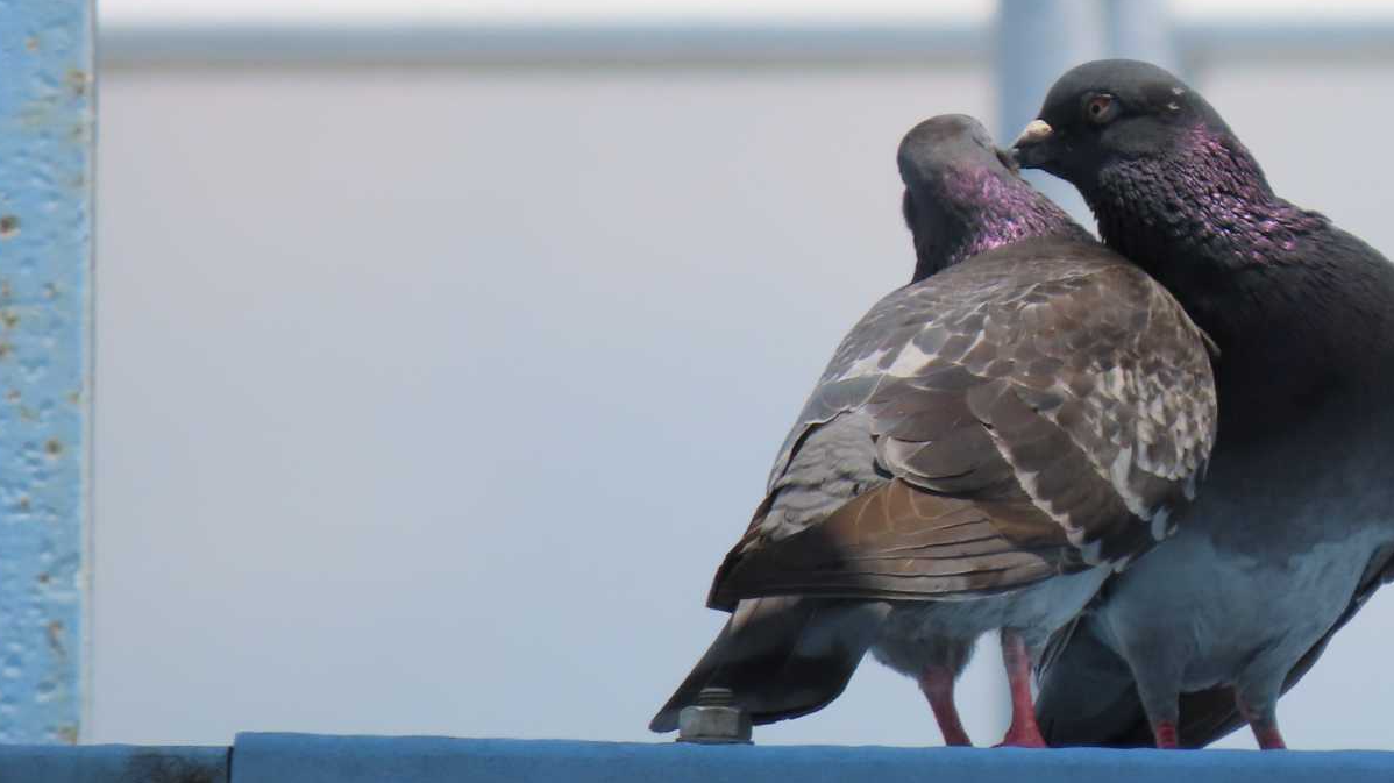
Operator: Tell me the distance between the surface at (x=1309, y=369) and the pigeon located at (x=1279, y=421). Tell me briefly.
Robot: Just about 0.02 metres.
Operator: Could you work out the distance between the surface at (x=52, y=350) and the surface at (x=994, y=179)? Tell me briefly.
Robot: 0.41 metres or so.
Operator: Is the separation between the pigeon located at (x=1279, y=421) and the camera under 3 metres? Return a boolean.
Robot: True
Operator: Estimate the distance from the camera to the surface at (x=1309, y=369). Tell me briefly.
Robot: 1.22 metres or so.
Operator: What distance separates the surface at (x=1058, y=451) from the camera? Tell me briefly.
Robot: About 1.11 metres from the camera.
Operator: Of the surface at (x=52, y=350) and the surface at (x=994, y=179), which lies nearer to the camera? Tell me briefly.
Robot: The surface at (x=52, y=350), by the look of it.
